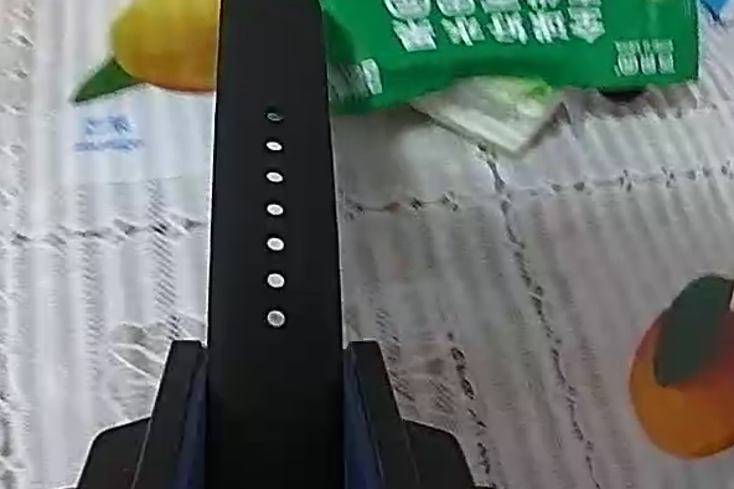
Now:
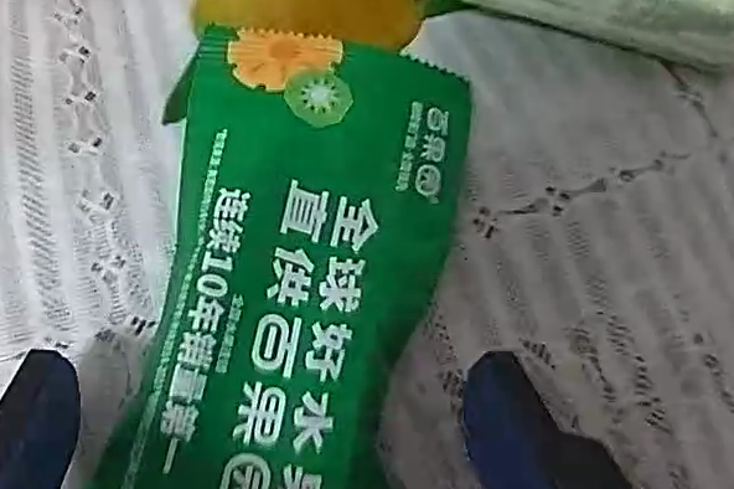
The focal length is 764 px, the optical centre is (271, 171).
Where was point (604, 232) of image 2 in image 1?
[386, 242]
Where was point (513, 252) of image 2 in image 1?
hidden
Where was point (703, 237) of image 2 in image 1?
[471, 261]
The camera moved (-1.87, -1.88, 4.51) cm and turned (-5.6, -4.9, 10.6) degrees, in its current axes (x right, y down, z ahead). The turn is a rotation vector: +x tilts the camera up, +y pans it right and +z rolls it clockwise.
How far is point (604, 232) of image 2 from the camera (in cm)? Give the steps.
Match in image 1: (386, 242)
Lens distortion: too large to triangulate
Depth ≈ 13.3 cm
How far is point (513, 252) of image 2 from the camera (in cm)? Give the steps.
Match in image 1: hidden, so can't triangulate
Depth ≈ 13.3 cm
